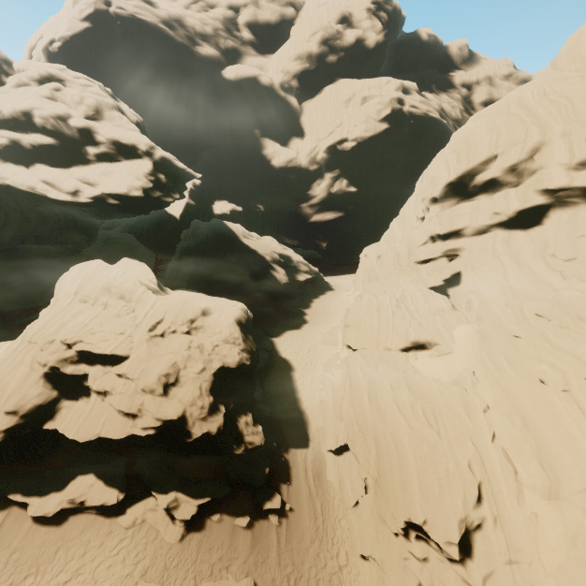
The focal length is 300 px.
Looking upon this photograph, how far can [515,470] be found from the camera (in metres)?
14.2

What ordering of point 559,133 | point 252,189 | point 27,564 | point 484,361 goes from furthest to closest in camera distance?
point 252,189 > point 559,133 > point 484,361 > point 27,564

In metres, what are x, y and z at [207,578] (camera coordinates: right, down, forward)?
(-3.65, 12.19, 12.67)

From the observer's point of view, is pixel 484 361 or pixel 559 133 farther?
pixel 559 133

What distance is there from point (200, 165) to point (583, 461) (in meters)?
75.2

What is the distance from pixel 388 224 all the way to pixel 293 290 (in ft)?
127

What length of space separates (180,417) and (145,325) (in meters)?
6.88

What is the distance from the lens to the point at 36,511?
13424mm

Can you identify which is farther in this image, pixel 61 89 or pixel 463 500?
pixel 61 89

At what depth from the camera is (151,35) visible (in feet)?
222

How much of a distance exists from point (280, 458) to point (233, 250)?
28528 mm

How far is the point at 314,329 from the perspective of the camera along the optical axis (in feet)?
110

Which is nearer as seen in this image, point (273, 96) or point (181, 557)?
point (181, 557)

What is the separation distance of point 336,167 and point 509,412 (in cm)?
6195

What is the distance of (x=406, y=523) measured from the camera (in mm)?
13795

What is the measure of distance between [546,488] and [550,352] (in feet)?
26.0

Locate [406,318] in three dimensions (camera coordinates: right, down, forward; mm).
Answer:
(9418, 2146, 24799)

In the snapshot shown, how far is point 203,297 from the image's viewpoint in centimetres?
2764

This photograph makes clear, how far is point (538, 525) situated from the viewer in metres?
12.9

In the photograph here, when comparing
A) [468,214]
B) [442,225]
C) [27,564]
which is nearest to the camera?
[27,564]

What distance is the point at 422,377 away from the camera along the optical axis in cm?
1984

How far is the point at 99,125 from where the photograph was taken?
33123 millimetres

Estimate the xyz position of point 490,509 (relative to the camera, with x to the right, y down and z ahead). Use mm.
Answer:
(8906, 9757, 13412)
